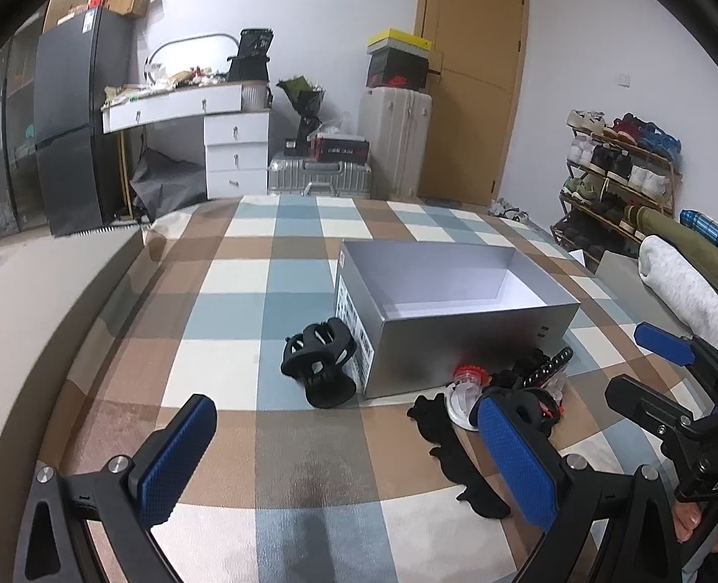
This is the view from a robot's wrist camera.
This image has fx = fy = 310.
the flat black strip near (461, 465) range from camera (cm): 14.8
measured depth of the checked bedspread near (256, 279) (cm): 28.5
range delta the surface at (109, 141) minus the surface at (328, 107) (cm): -50.7
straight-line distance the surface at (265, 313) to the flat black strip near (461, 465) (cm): 18.5
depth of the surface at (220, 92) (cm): 116.2
